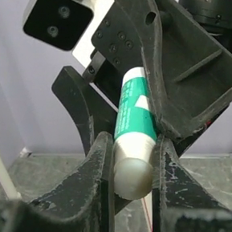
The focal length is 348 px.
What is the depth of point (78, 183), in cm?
9.1
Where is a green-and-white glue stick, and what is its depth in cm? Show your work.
Location: (133, 123)
Edge pixels: (114, 133), (156, 134)
Size in the image = sqrt((156 - 114)**2 + (134 - 133)**2) = 42 px
True size ~ 1.7 cm
Distance from the camera = focal length * true size / size in the image = 348 * 1.7 / 42 = 14.1 cm
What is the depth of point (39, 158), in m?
1.006
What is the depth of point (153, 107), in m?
0.150
